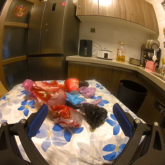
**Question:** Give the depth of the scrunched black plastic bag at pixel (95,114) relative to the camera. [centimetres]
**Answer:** 23.4

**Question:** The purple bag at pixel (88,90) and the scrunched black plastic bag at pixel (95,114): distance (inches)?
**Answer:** 7.3

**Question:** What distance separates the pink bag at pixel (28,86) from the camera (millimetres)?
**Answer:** 297

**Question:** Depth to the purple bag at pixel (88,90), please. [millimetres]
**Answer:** 409

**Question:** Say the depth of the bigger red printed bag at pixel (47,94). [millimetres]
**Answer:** 233

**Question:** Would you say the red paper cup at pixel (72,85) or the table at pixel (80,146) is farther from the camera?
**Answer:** red paper cup

